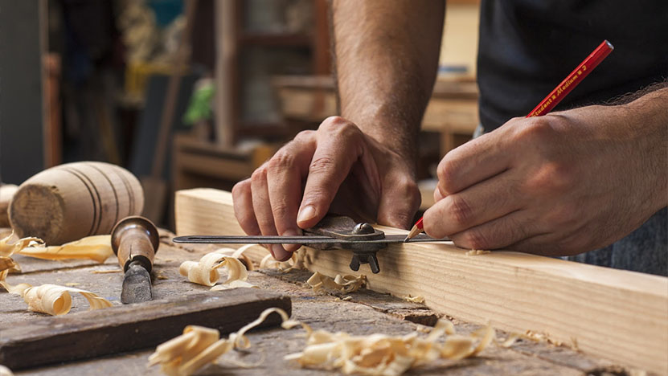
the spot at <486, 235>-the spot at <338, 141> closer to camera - the spot at <486, 235>
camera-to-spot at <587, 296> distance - 53.3 cm
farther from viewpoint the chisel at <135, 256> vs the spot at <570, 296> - the chisel at <135, 256>
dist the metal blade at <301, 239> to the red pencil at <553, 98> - 16.8 cm
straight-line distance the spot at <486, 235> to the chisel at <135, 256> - 22.1 cm
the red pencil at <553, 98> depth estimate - 61.8 cm
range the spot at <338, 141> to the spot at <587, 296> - 21.7 cm
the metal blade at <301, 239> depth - 63.6 cm
